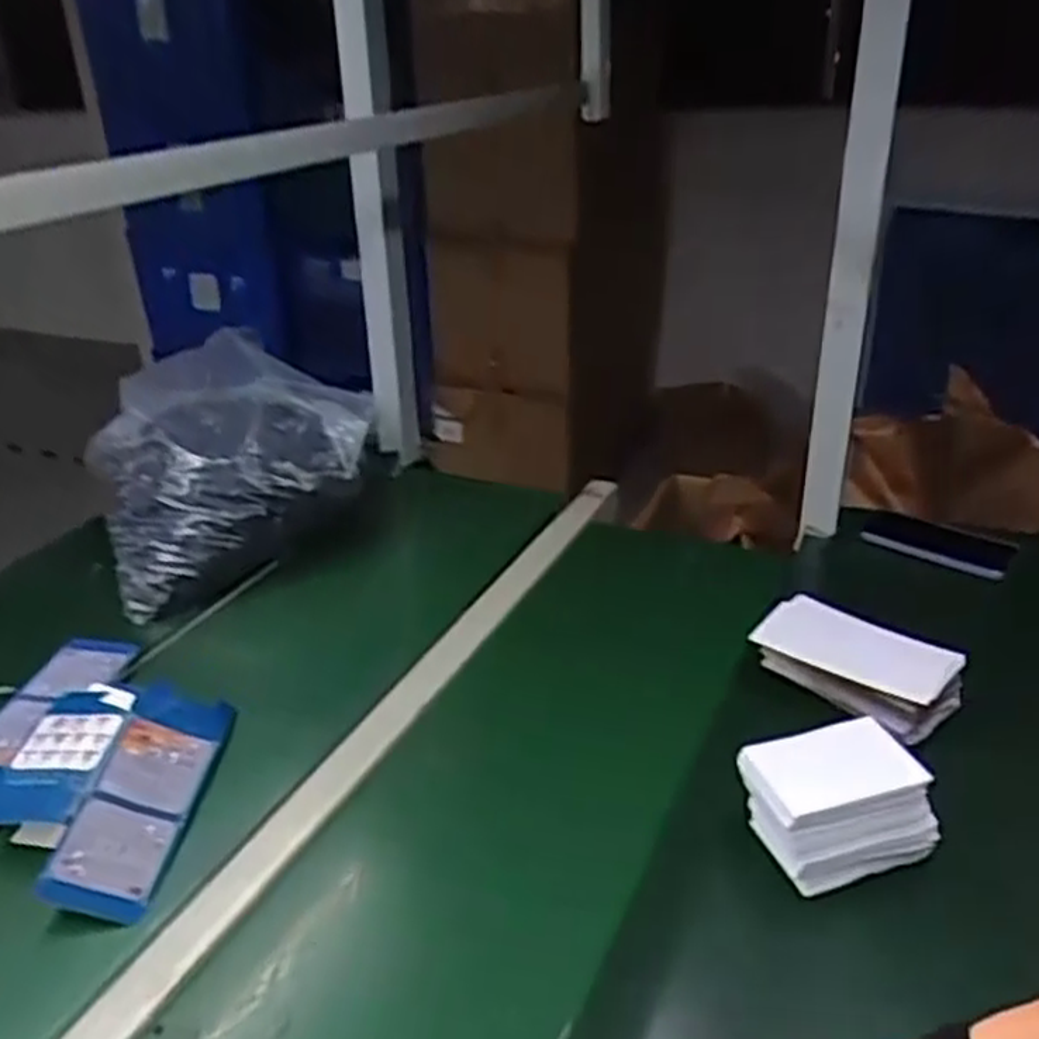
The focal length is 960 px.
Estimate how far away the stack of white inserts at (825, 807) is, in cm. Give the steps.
Opposite edges: (750, 826), (933, 780)
Actual size ~ 14.0 cm
Size in the image = sqrt((933 - 750)**2 + (826 - 780)**2) = 189 px
Depth = focal length * actual size / size in the image = 960 * 14.0 / 189 = 71.1 cm
